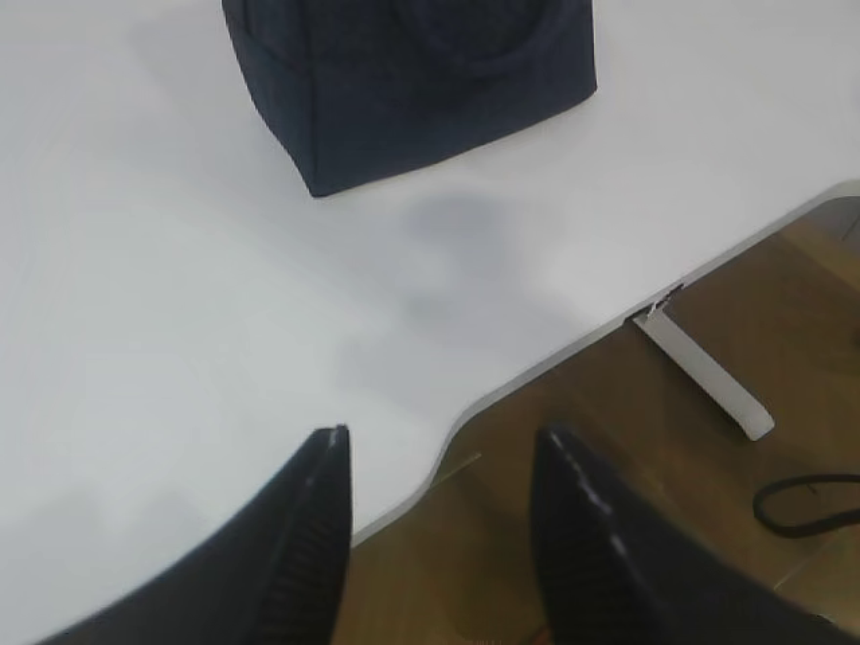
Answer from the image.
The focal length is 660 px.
* **gripper lateral delta to the lunch bag at pixel column 405, row 81:** Left 2 cm
* **the lunch bag at pixel column 405, row 81 offset from the gripper tips along pointing direction:** 28 cm
* **Gripper-view vertical move to the lunch bag at pixel column 405, row 81:** Up
